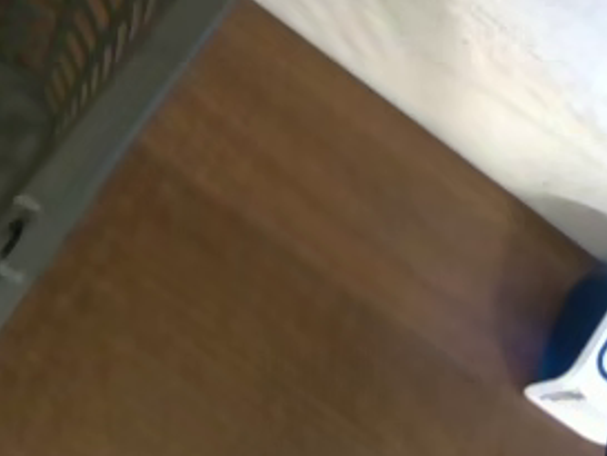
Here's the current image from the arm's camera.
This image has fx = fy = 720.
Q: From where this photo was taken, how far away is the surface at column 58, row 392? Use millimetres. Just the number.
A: 452
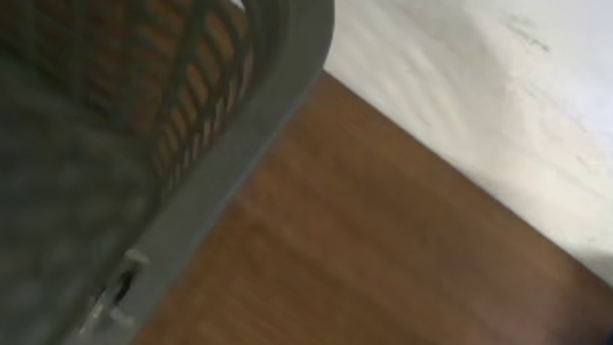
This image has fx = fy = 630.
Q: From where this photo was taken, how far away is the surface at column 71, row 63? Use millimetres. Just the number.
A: 433
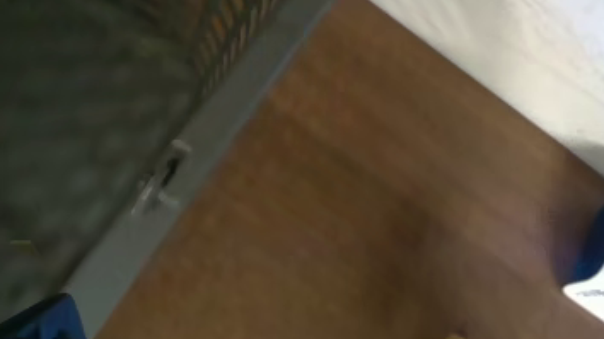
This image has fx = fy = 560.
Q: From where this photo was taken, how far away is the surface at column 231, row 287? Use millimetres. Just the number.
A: 478
